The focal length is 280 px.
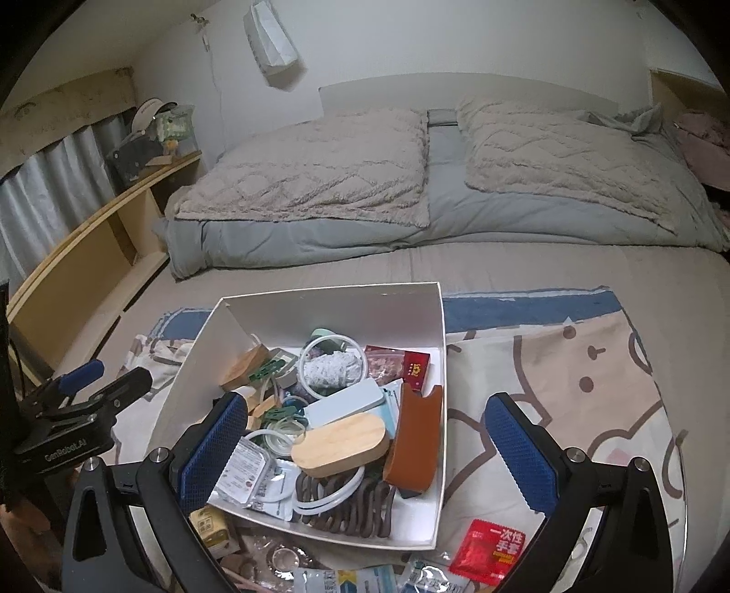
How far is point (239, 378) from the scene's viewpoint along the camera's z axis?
1.077 feet

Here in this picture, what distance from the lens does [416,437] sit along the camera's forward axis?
24.4 cm

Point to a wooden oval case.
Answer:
[339,444]

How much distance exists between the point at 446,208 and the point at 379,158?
20.8cm

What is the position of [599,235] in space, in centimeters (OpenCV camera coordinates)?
(56.3, -19.1, 49.3)

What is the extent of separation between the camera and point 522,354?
33.7 cm

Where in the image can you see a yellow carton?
[212, 525]

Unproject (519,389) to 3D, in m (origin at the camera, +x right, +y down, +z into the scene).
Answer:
(0.194, 0.097, 0.313)

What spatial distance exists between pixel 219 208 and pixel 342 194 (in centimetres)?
33.0

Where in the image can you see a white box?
[438,364]

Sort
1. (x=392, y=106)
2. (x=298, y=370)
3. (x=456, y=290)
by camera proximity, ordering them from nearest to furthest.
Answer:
(x=298, y=370), (x=456, y=290), (x=392, y=106)

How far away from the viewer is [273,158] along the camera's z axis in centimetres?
66.1

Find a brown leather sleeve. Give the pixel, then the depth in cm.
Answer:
[412, 444], 23.9 cm

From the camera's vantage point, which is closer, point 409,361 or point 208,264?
point 409,361

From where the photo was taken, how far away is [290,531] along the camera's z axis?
15.2 cm

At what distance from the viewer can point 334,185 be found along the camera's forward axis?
61.5cm

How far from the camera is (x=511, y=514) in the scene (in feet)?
0.679

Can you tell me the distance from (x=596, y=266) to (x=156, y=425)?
2.627ft

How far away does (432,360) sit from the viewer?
1.189ft

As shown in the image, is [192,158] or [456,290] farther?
[192,158]

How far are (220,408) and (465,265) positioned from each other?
541mm

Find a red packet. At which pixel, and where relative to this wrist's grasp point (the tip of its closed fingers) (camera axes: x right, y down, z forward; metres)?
(415, 367), offset (0.058, 0.030, 0.209)
